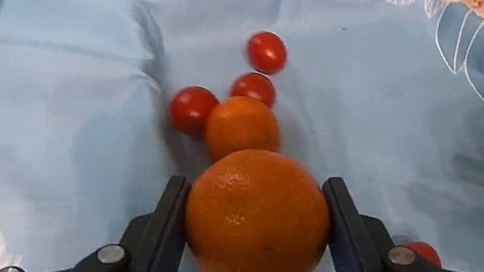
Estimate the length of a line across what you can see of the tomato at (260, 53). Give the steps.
Physical size: about 2.6 cm
Endpoints: (246, 53), (286, 53)
Apparent size = 286 - 246 = 40 px
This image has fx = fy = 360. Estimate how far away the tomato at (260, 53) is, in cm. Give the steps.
Distance = focal length * physical size / apparent size = 360 * 2.6 / 40 = 23.4 cm
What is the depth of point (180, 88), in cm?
22.4
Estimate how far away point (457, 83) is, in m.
0.267
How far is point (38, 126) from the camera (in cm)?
18.3
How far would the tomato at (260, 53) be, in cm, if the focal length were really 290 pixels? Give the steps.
Distance = focal length * physical size / apparent size = 290 * 2.6 / 40 = 18.9 cm
